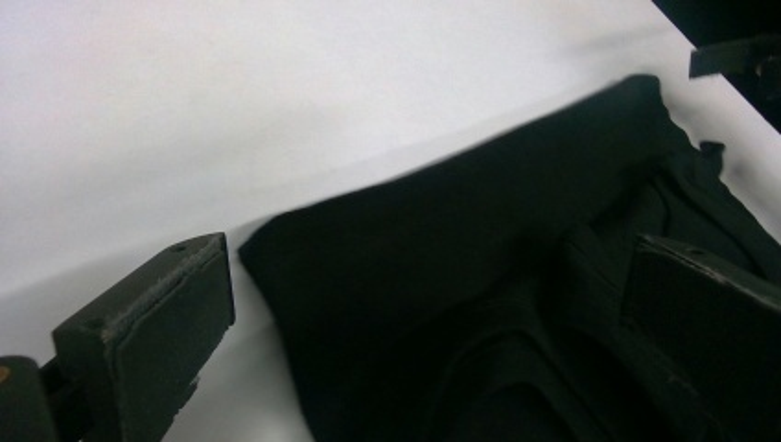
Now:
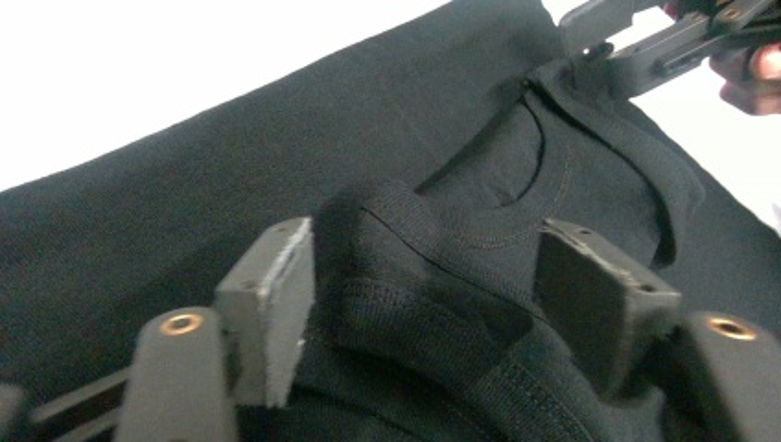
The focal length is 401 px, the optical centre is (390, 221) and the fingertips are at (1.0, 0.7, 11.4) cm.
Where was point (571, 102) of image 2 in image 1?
[692, 189]
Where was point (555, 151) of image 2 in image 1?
[675, 226]
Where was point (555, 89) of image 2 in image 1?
[680, 177]
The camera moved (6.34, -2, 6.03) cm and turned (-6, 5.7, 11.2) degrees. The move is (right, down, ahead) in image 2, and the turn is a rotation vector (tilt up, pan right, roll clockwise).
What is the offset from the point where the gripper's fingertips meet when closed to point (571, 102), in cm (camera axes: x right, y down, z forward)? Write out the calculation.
In image 1: (692, 189)
Lens distortion: small
Without the rotation = (692, 189) rotated by (6, -5.7, -11.2) degrees = (624, 98)
Parallax in x = 624 - 571 = 53 px
Pixels from centre = 624 - 390 = 234 px
Depth = (focal length * move right - pixels from centre * move ahead) / parallax = (401 * 6.34 - 234 * 6.03) / 53 = (2542.34 - 1411.02) / 53 = 1131.32 / 53 = 21.3 cm
Right of the camera = (x - centre x) * depth / focal length = (571 - 390) * 21.3 / 401 = 9.6 cm
Down from the camera = (y - centre y) * depth / focal length = (102 - 221) * 21.3 / 401 = -6.3 cm
Offset = (right, down, depth) - fingertips = (9.6, -6.3, 21.3) - (1.0, 0.7, 11.4) = (8.6, -7.0, 9.9) cm
Between the fingers? no
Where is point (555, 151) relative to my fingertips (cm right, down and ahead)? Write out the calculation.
In image 1: (675, 226)
Lens distortion: small
Without the rotation = (675, 226) rotated by (6, -5.7, -11.2) degrees = (614, 136)
Parallax in x = 614 - 555 = 59 px
Pixels from centre = 614 - 390 = 224 px
Depth = (focal length * move right - pixels from centre * move ahead) / parallax = (401 * 6.34 - 224 * 6.03) / 59 = (2542.34 - 1350.72) / 59 = 1191.62 / 59 = 20.2 cm
Right of the camera = (x - centre x) * depth / focal length = (555 - 390) * 20.2 / 401 = 8.3 cm
Down from the camera = (y - centre y) * depth / focal length = (151 - 221) * 20.2 / 401 = -3.5 cm
Offset = (right, down, depth) - fingertips = (8.3, -3.5, 20.2) - (1.0, 0.7, 11.4) = (7.3, -4.2, 8.8) cm
Between the fingers? no
